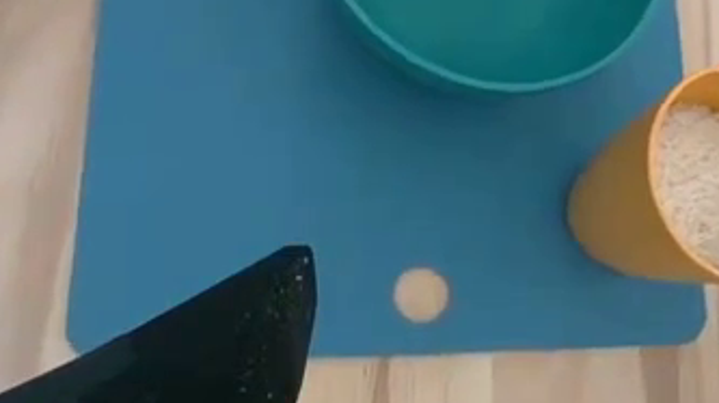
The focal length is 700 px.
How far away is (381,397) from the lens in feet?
0.997

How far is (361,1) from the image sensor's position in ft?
1.003

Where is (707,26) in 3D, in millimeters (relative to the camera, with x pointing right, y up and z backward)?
(188, 95, -349)

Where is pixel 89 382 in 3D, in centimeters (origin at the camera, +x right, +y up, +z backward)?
(-2.4, -1.6, -6.8)

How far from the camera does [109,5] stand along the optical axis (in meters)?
0.317

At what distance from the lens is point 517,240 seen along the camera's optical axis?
31.7 cm

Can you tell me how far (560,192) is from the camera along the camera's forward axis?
12.66 inches

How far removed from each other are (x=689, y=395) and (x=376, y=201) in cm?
17.5

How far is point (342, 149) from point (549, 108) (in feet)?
0.335

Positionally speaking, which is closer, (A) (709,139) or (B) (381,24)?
(A) (709,139)

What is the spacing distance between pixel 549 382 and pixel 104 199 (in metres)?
0.206

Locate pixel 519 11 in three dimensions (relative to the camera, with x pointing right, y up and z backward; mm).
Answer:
(75, 90, -316)

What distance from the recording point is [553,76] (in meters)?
0.273

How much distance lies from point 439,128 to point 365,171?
0.131 ft

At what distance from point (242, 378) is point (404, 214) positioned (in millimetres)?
233

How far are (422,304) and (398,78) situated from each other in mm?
104

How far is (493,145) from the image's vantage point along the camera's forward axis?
1.056 feet

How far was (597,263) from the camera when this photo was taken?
1.043 ft

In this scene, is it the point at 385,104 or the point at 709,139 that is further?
the point at 385,104

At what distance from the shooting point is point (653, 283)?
320 mm
